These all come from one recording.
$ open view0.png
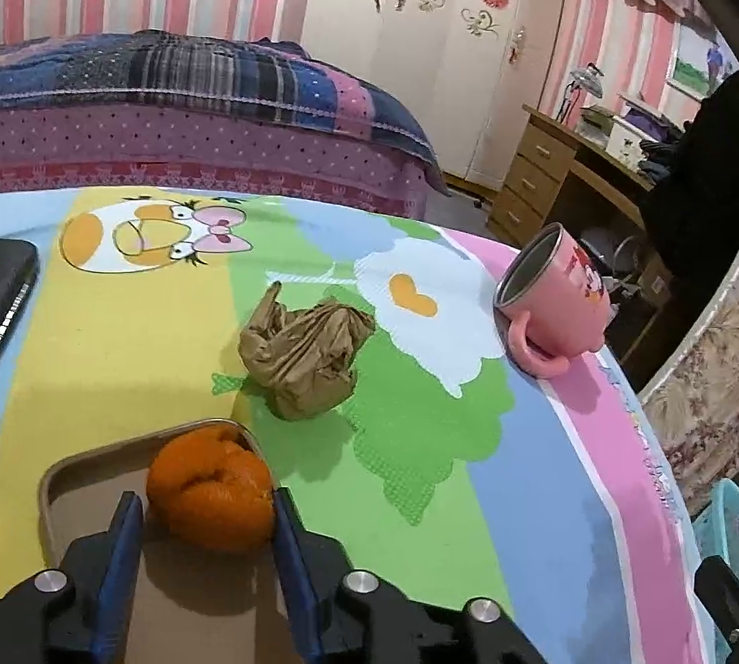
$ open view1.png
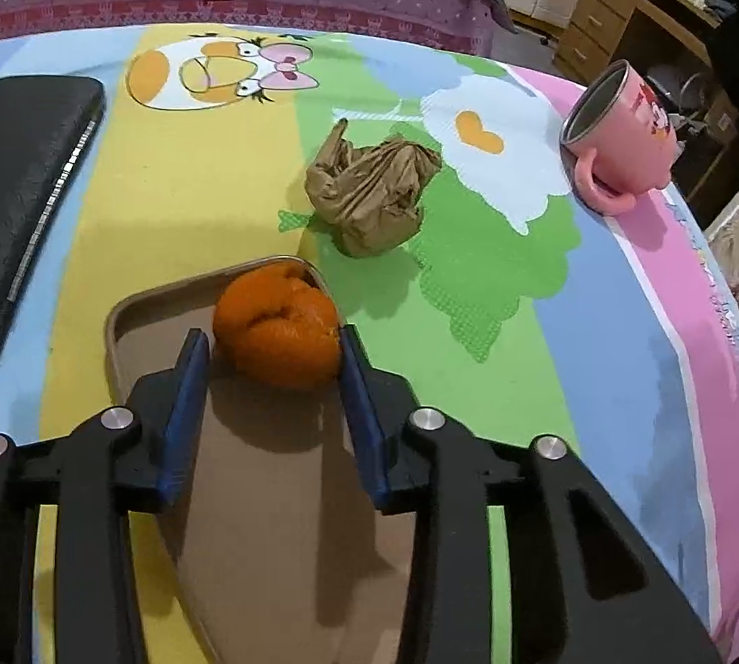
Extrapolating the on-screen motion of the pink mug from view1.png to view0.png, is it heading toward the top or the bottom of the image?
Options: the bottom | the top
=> the bottom
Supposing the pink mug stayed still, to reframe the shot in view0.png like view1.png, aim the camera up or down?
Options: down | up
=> down
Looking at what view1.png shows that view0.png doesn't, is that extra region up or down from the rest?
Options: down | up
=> down
